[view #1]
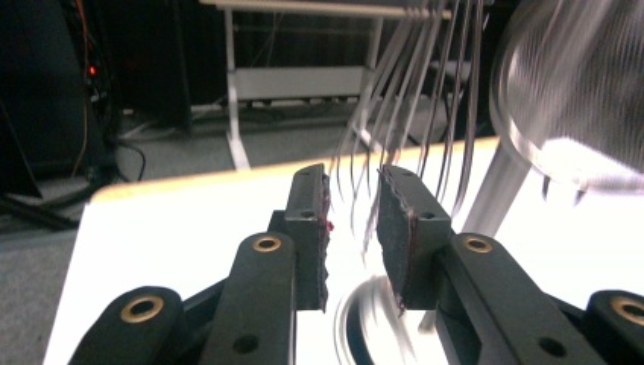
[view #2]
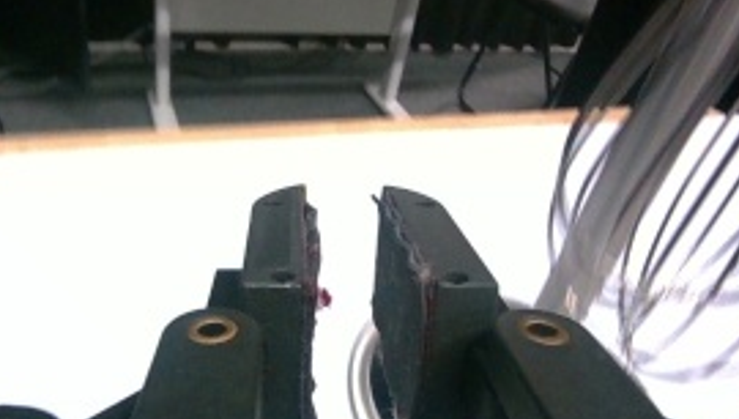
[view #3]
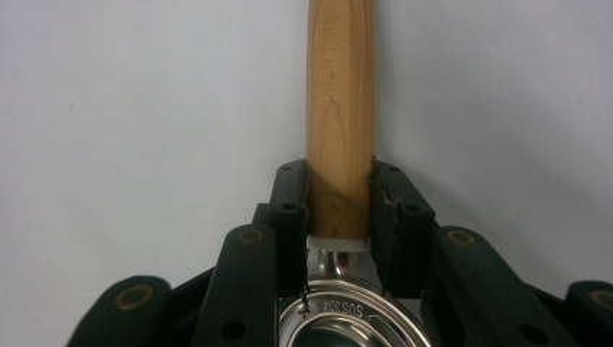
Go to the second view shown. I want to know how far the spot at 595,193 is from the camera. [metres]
0.218 meters
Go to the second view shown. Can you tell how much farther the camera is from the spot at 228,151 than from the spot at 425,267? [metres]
0.338 meters
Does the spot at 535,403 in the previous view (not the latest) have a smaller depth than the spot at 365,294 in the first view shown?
yep
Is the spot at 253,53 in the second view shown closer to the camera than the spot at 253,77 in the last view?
nope
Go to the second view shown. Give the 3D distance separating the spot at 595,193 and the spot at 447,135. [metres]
0.297 meters
